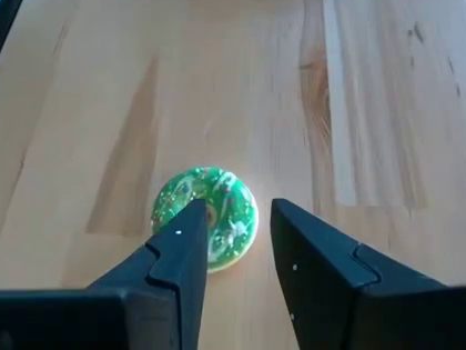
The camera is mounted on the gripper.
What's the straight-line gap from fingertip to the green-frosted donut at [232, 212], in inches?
1.9 inches.
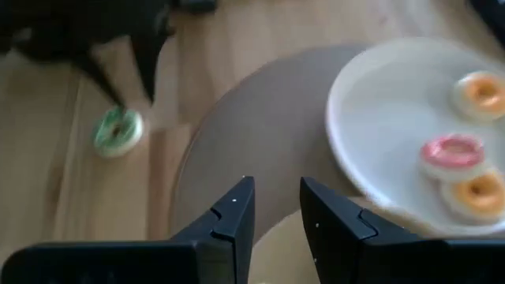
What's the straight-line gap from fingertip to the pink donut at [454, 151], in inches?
7.1 inches.
